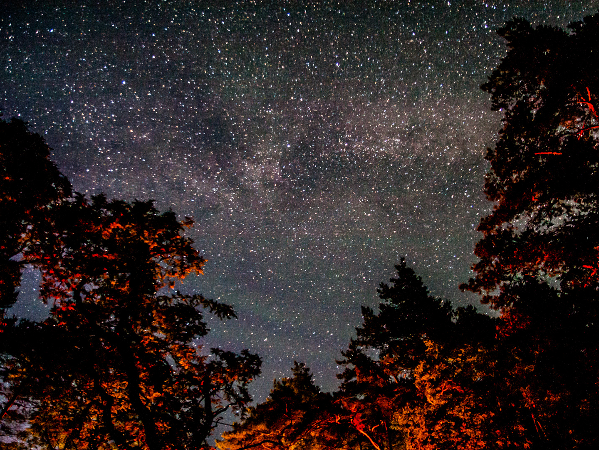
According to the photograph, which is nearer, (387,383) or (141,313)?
(141,313)

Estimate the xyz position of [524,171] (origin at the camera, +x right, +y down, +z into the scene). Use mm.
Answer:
(7473, -1747, 8269)

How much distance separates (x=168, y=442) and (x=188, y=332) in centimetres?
257

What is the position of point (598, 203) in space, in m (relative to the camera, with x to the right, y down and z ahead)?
(8.23, -0.57, 6.77)

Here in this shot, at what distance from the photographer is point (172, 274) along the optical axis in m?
8.13

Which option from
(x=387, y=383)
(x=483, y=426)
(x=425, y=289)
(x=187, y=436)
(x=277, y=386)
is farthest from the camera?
(x=277, y=386)

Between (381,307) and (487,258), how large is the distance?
1154 centimetres

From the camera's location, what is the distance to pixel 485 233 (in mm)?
8712

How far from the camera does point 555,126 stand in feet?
25.4

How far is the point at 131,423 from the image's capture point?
7.84 m

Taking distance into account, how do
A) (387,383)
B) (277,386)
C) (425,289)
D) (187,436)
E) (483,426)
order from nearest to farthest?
(187,436) → (483,426) → (387,383) → (425,289) → (277,386)

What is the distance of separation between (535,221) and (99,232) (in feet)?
40.3

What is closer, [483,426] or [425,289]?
[483,426]

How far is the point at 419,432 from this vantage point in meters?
11.6

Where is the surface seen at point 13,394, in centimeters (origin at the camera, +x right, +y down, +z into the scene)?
(-828, 492, 793)

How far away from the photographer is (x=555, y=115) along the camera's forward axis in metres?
7.66

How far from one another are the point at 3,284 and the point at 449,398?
1636cm

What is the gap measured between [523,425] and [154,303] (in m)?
18.8

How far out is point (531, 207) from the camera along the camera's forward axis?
7815 millimetres

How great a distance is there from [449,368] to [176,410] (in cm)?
1139

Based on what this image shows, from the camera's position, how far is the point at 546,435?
1309 centimetres

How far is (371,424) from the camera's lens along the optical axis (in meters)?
14.5

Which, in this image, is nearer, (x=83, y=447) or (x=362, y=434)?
(x=83, y=447)
